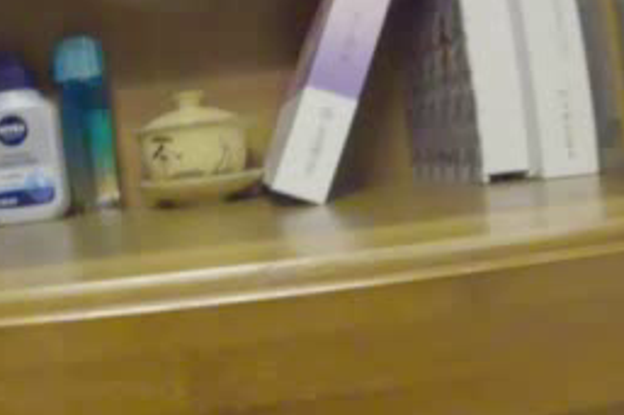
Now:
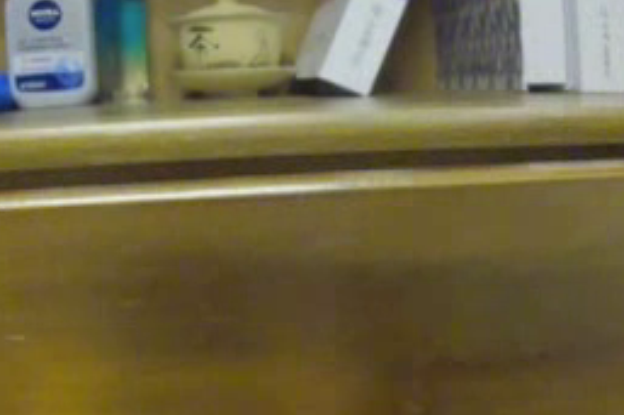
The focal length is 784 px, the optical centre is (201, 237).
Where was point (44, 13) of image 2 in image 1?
[11, 129]
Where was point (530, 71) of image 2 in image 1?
[490, 162]
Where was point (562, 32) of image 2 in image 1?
[520, 117]
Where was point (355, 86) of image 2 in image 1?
[312, 195]
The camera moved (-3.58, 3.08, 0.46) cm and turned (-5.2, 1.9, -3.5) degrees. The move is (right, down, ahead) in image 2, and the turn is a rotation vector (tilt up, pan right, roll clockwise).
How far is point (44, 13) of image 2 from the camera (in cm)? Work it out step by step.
Match in image 1: (11, 129)
Lens distortion: too large to triangulate
Estimated depth: about 51.7 cm
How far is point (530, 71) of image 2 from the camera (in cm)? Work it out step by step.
Match in image 1: (490, 162)
Lens distortion: too large to triangulate
Estimated depth: about 40.7 cm
